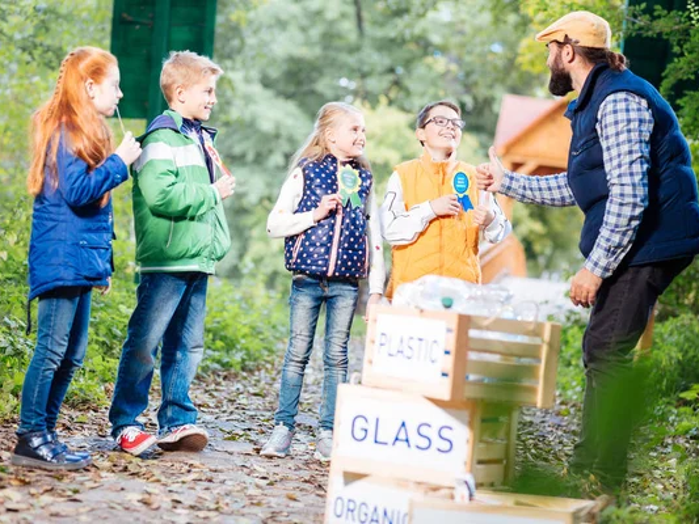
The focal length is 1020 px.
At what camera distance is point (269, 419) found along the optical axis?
22.0ft

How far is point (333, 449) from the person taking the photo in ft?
12.1

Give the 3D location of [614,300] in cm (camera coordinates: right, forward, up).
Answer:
(107, 413, -16)

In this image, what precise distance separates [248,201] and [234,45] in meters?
6.32

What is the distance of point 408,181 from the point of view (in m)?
5.14

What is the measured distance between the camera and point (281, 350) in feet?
39.6

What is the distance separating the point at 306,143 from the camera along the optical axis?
17.5 ft

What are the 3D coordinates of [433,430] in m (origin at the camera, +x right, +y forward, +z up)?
(0.29, 3.49, -0.58)

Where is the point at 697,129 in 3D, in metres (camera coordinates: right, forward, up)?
(2.40, 7.07, 0.92)

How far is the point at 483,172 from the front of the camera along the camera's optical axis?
4.66 metres

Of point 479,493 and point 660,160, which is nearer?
point 479,493

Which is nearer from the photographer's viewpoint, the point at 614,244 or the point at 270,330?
the point at 614,244

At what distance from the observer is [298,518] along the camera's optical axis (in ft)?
12.9

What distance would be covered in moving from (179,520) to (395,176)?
7.18ft

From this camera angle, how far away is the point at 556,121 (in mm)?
23459

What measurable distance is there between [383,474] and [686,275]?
8037 mm

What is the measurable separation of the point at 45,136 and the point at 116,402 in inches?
52.5

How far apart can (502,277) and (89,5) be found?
1013 centimetres

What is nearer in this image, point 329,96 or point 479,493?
point 479,493

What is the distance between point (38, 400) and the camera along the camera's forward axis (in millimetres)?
4283

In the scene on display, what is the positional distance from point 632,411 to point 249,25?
25.5m

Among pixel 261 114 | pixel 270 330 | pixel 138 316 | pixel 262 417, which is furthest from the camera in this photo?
pixel 261 114

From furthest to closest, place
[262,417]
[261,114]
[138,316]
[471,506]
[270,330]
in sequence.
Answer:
1. [261,114]
2. [270,330]
3. [262,417]
4. [138,316]
5. [471,506]
